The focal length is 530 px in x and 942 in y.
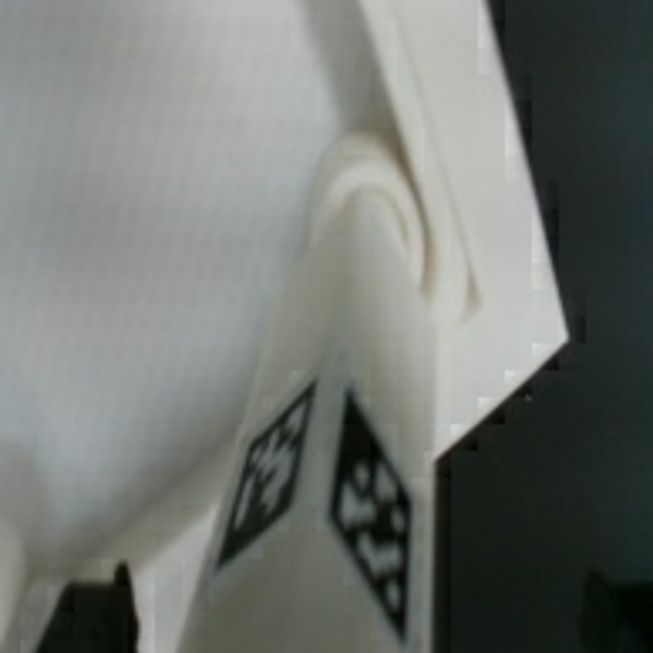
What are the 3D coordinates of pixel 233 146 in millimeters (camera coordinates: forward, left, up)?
(175, 30, 33)

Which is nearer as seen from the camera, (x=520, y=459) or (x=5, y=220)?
(x=5, y=220)

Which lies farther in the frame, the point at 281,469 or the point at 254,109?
the point at 254,109

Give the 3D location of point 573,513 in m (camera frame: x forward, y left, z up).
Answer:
(0.214, -0.099, -0.042)

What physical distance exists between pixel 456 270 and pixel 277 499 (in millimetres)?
81

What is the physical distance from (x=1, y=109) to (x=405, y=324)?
13.3cm

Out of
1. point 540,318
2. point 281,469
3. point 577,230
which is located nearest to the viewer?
point 281,469

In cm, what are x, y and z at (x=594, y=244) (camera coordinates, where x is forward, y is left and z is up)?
(19.1, -9.5, 1.6)

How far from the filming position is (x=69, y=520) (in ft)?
0.656

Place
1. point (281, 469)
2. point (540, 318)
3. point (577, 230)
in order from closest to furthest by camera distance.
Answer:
point (281, 469) → point (540, 318) → point (577, 230)

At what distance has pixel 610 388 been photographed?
203 millimetres

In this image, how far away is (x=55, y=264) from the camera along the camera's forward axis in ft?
0.591

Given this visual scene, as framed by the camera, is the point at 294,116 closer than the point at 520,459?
Yes

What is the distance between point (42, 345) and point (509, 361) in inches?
6.24

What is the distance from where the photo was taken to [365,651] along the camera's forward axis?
3.71 inches

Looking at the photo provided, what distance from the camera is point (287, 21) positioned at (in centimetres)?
16.8

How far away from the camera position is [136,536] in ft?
0.646

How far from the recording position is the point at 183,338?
0.187 metres

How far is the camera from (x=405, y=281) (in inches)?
6.06

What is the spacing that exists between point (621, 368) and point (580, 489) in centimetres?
3.1

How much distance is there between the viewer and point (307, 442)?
0.110 m

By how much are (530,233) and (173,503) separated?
0.438 ft

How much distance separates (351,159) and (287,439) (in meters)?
0.066
